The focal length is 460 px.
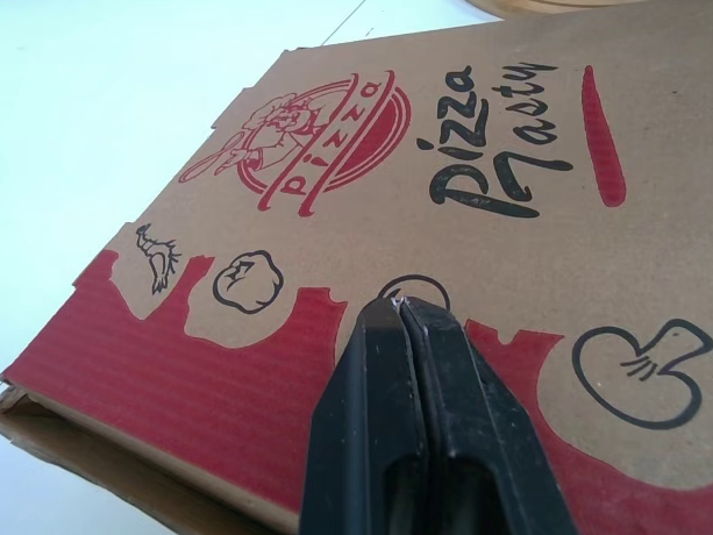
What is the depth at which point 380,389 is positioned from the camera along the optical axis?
0.214 ft

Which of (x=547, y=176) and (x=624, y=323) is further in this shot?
(x=547, y=176)

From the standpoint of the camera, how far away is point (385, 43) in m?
0.200

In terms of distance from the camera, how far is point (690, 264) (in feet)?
0.310

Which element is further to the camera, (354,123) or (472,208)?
(354,123)

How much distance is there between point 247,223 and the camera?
15.0 cm

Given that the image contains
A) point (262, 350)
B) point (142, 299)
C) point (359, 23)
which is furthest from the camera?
point (359, 23)

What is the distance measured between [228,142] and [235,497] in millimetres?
138

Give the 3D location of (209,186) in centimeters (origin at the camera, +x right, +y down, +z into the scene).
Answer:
(-5.4, -3.0, 17.0)

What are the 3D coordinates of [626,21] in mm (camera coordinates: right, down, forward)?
(92, -84, 153)

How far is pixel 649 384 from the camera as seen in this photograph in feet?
0.273

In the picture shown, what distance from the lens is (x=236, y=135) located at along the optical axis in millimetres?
190

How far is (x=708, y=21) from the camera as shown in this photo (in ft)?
0.452

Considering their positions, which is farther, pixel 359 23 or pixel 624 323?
pixel 359 23

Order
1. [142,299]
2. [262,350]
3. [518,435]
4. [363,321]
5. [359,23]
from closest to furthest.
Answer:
[518,435]
[363,321]
[262,350]
[142,299]
[359,23]

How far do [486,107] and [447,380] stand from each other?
0.111 metres

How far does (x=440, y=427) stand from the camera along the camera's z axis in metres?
0.061

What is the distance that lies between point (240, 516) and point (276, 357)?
0.035m

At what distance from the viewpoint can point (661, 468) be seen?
2.94 inches

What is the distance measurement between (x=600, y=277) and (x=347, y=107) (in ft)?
0.379

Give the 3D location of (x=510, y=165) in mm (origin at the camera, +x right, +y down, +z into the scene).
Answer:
(44, -29, 130)

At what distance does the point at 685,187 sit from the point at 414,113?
0.086m

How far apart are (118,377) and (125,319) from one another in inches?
0.82
